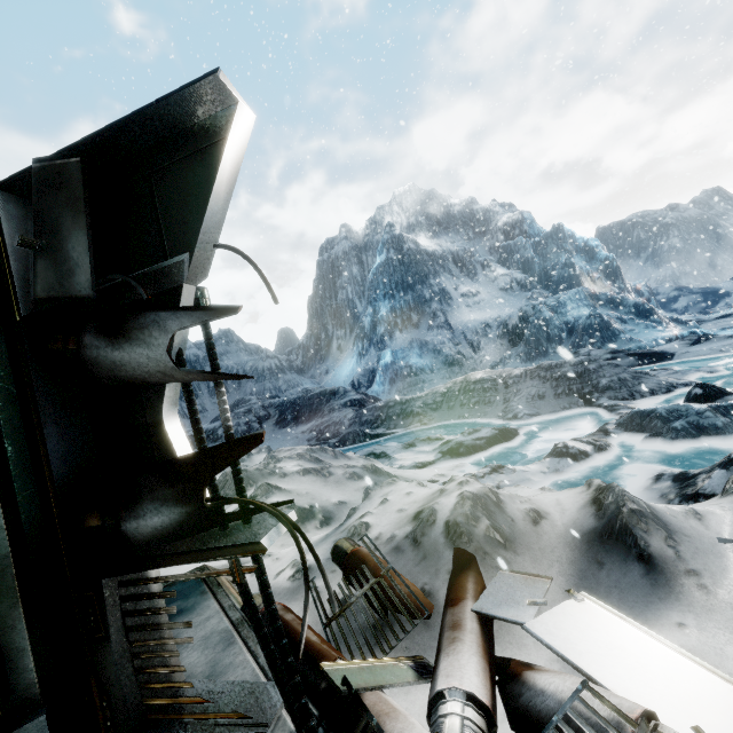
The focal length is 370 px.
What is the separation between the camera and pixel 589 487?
3545 mm

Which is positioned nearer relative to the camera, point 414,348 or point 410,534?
point 410,534

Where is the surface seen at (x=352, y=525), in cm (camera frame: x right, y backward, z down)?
(-15, -385, 167)

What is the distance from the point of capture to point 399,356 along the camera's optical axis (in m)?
29.4

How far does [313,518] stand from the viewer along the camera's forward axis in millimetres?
5461

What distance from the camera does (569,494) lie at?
3.63m

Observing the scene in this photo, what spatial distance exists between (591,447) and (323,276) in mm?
49564

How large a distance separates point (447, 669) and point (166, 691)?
4.51ft

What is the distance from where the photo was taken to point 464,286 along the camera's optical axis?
4069 centimetres

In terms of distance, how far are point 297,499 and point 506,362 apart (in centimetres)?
2443

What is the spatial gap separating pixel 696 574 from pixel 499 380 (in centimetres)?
1392

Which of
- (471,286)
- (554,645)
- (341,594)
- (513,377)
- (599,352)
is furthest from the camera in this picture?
(471,286)

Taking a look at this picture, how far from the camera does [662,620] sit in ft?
7.06

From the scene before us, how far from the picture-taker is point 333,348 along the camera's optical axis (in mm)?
48938

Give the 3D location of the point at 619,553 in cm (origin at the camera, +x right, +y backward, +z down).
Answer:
(187, -271, 139)

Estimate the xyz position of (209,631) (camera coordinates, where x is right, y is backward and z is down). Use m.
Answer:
(-1.06, -2.46, 1.78)

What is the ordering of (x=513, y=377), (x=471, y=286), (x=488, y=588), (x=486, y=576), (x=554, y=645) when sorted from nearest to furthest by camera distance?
(x=554, y=645), (x=488, y=588), (x=486, y=576), (x=513, y=377), (x=471, y=286)

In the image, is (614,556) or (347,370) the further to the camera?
(347,370)

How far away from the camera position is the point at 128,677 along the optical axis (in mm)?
1674

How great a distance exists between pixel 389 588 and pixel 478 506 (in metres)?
1.22

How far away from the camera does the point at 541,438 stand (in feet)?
33.4

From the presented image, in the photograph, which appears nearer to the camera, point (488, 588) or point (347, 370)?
point (488, 588)

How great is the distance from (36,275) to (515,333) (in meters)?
29.4
